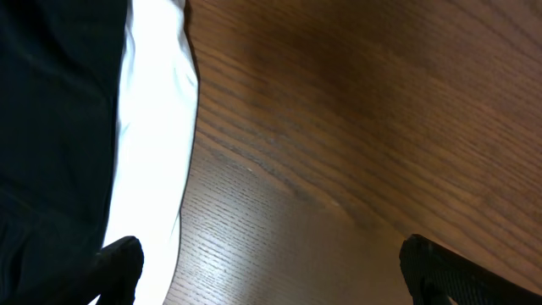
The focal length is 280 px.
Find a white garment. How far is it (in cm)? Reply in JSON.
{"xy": [158, 80], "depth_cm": 21.7}
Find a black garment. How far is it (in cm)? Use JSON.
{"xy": [61, 34], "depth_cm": 20.1}
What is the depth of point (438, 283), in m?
0.077
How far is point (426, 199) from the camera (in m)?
0.241
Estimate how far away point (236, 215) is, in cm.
24.0
